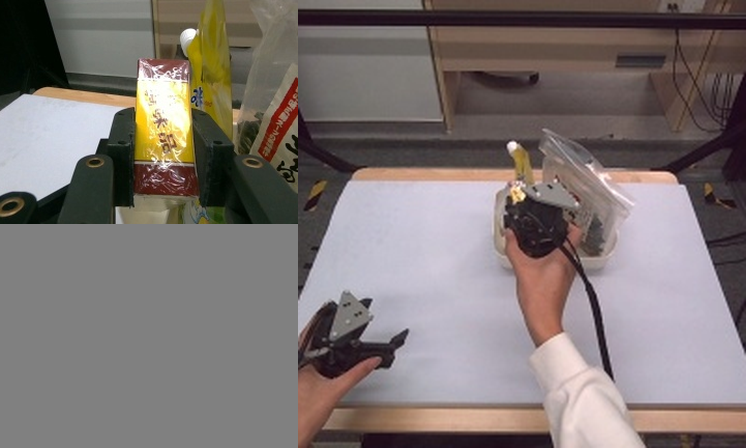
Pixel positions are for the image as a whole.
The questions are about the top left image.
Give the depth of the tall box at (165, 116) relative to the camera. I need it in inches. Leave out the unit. 3.9
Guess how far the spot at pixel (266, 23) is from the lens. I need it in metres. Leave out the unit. 0.153
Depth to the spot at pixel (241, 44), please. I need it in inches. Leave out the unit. 50.8
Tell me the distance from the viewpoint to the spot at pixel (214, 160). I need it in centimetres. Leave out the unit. 7.6
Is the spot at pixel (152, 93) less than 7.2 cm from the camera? No.
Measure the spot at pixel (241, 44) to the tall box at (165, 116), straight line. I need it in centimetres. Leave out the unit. 135.5
